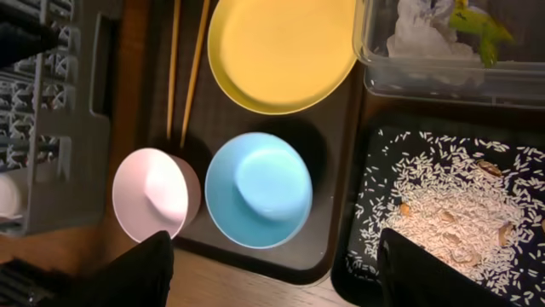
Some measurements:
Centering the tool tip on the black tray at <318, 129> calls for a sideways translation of 53 millimeters right.
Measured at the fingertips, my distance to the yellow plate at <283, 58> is 274 millimeters.
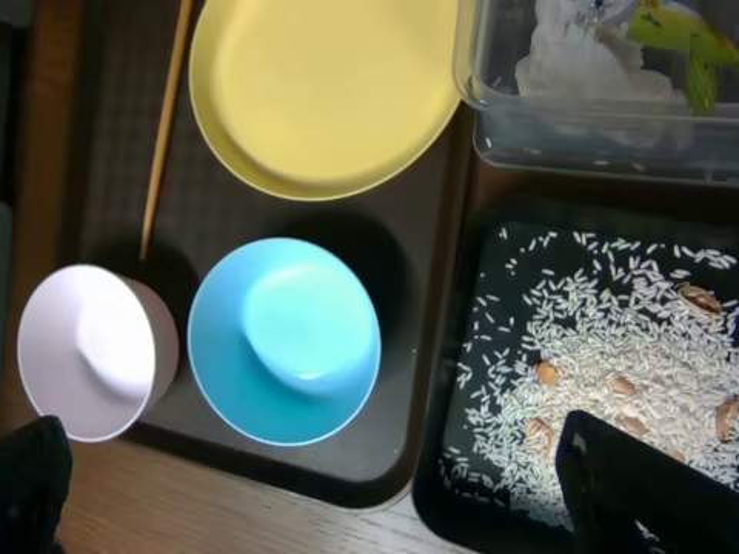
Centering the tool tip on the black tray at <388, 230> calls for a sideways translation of 51 millimeters right.
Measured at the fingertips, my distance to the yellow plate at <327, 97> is 275 millimeters.
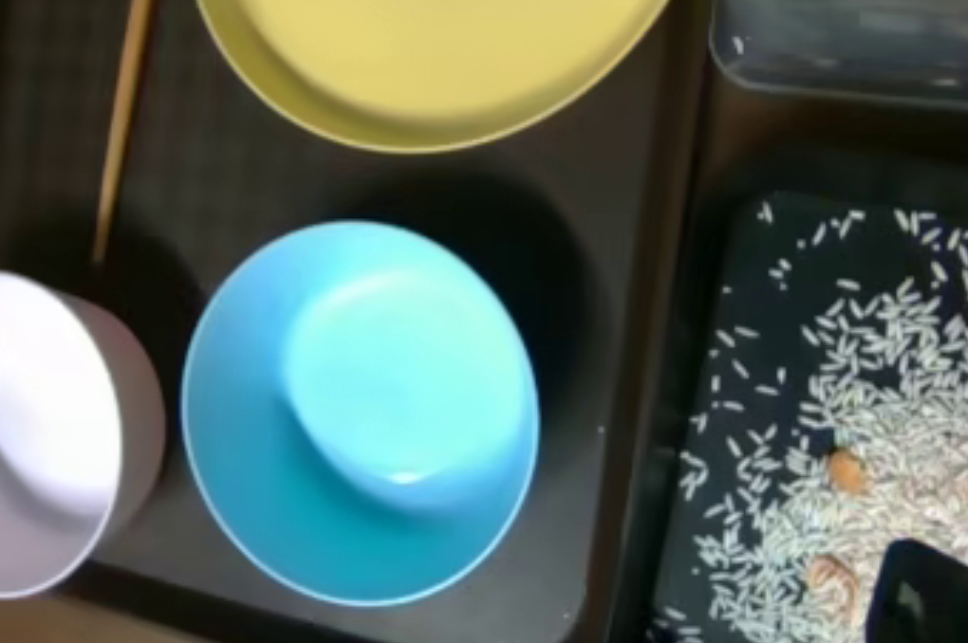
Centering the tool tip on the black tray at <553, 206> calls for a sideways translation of 51 millimeters right.
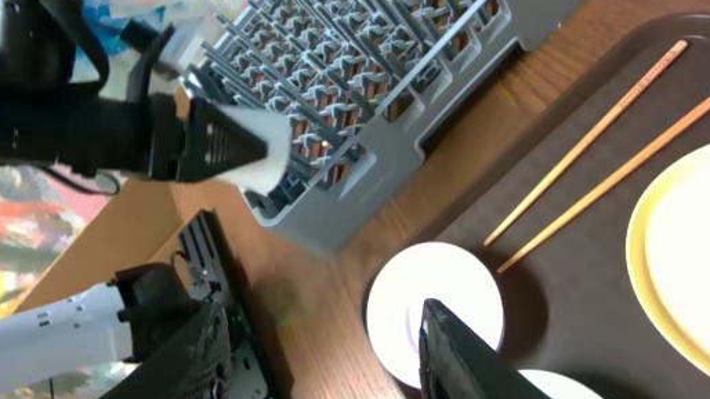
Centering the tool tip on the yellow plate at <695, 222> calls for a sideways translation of 276 millimeters right.
